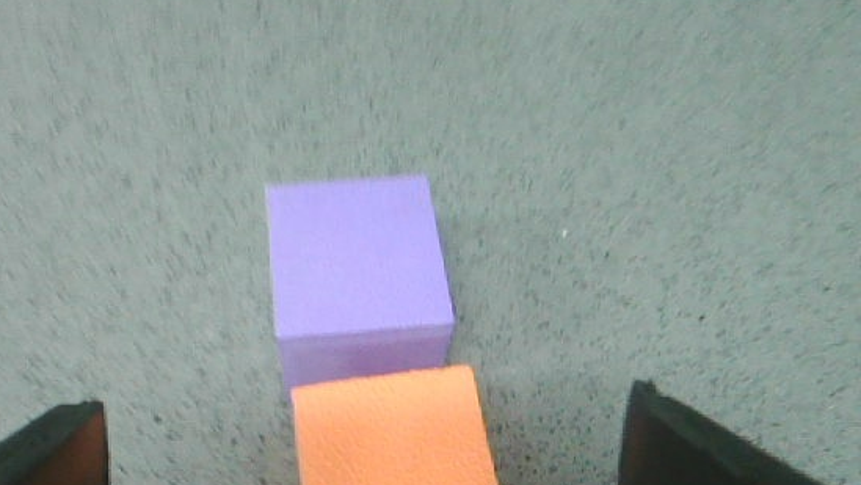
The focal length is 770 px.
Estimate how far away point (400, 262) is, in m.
0.267
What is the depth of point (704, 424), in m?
0.094
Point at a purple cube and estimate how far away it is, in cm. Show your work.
Pixel: (361, 291)
Edges: (274, 288), (443, 263)
Apparent size = sqrt((443 - 274)^2 + (288 - 263)^2) = 171 px
Real size ≈ 5.9 cm
Depth = focal length * real size / apparent size = 770 * 5.9 / 171 = 26.6 cm
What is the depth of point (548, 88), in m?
0.391
